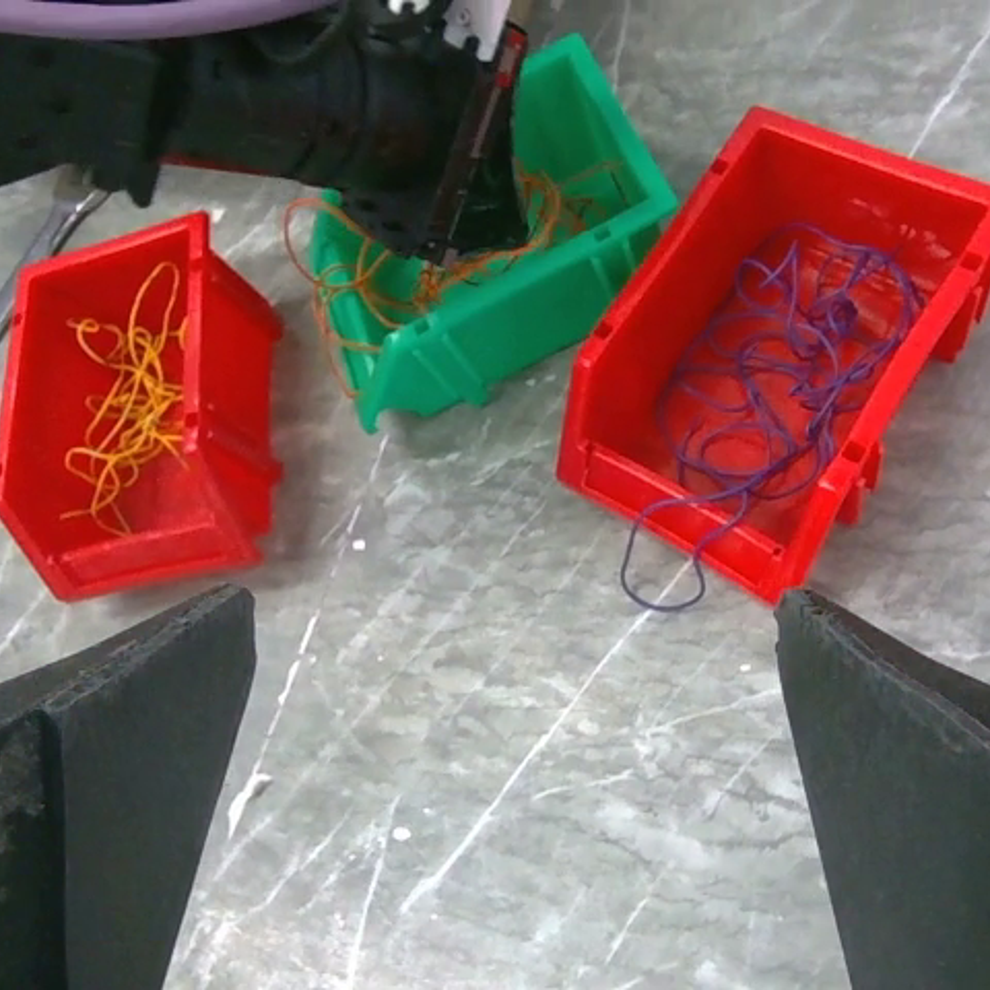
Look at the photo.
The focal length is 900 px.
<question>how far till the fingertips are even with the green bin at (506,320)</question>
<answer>24.5 cm</answer>
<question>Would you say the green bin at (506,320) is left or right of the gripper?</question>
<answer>left</answer>
